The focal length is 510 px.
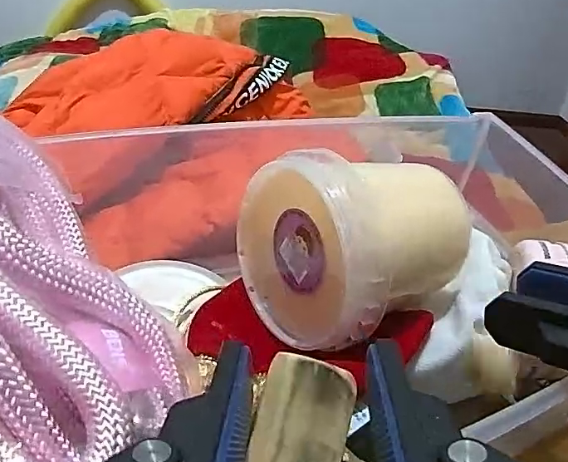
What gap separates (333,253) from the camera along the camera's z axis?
0.148 m

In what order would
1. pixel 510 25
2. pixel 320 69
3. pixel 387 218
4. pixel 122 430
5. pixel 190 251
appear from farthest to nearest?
pixel 510 25
pixel 320 69
pixel 190 251
pixel 387 218
pixel 122 430

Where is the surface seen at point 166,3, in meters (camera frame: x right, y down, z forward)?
(-0.400, -0.756, 1.558)

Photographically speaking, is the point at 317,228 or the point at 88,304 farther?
the point at 317,228

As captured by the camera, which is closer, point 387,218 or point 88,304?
point 88,304

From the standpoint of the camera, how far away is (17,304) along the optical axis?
0.324ft

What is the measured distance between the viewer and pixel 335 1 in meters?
1.711

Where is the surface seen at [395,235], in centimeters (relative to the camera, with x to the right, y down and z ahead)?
(3.4, 0.1, 15.1)

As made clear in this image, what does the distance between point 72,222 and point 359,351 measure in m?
0.099

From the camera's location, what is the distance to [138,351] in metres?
0.122

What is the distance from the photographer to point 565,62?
2.133 meters

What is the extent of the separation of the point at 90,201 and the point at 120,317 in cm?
9.6

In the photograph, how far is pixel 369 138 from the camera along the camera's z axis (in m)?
0.242

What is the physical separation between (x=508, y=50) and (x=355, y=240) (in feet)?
7.452

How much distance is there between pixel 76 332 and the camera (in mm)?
111

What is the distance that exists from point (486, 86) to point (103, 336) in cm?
233.1

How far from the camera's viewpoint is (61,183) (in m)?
0.147

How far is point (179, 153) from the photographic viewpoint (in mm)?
209

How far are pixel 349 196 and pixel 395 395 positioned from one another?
0.221 feet

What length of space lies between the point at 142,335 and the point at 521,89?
8.089 ft

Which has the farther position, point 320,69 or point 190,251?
point 320,69

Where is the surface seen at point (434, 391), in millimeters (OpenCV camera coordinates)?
(56, 61, 179)

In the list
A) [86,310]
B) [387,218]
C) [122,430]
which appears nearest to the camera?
[122,430]
